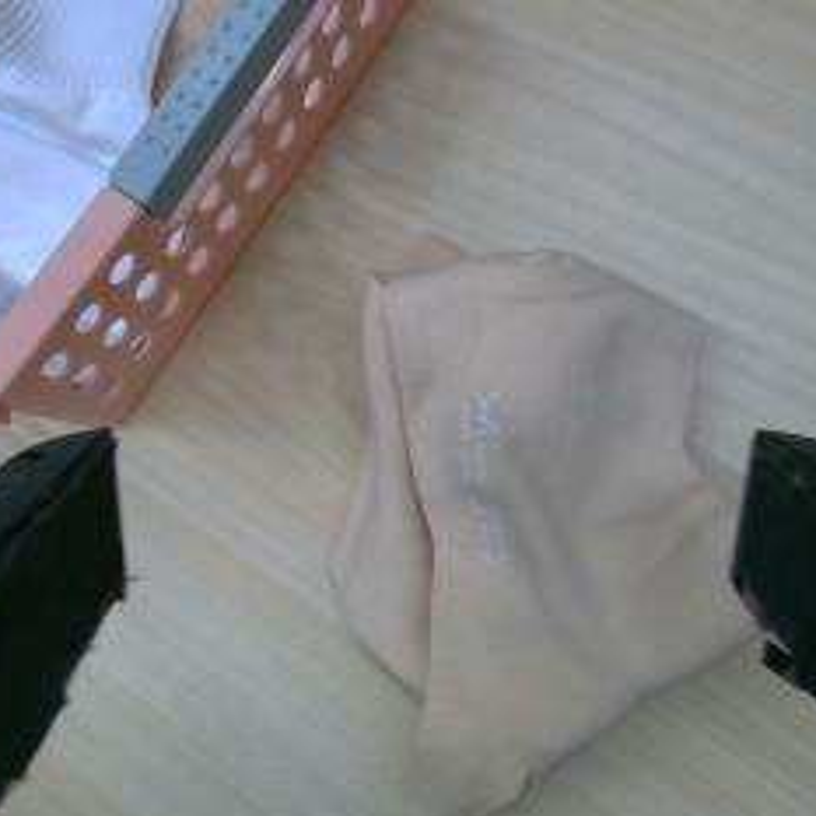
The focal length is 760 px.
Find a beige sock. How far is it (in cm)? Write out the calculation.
Position in the image: (569, 562)
Opposite edges: (484, 259), (571, 749)
Size in the image = √((571 - 484)² + (749 - 259)²) = 498 px
True size ≈ 14.0 cm
Depth = focal length × true size / size in the image = 760 × 14.0 / 498 = 21.4 cm
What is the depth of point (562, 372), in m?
0.219
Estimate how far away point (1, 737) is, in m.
0.067
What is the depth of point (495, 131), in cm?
23.6
